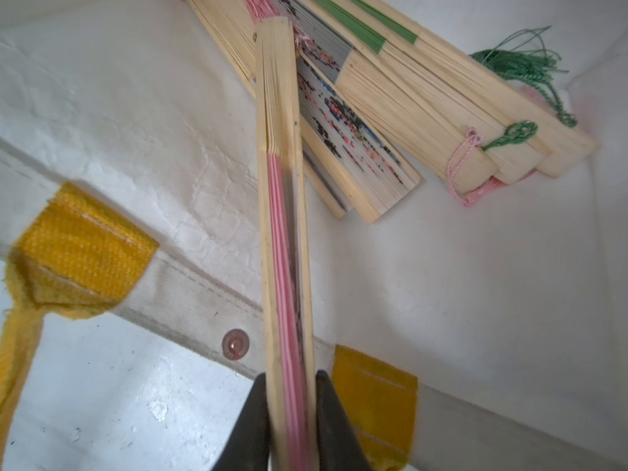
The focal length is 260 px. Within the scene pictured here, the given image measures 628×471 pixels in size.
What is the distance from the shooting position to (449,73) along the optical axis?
153mm

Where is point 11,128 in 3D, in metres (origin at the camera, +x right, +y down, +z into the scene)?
(-0.102, -0.034, 0.081)

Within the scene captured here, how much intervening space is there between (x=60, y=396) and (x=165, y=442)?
0.068 m

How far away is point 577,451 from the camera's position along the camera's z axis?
151 mm

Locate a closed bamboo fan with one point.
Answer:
(284, 245)

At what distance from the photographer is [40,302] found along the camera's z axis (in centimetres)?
7.9

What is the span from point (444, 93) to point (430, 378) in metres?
0.153

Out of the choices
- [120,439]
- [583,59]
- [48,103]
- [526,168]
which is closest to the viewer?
[48,103]

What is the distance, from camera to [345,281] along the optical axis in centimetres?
16.8

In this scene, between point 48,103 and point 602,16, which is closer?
point 48,103

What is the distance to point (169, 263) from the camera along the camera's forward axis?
4.18 inches

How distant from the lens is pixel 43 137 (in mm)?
85

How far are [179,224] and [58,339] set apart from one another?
0.124m

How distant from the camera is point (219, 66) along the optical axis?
0.576 feet

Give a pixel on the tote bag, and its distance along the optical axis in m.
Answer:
(121, 123), 0.104 m

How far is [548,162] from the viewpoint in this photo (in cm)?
16.6

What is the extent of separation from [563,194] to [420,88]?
122mm

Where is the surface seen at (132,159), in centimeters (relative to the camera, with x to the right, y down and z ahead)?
(-7.5, -2.9, 10.2)
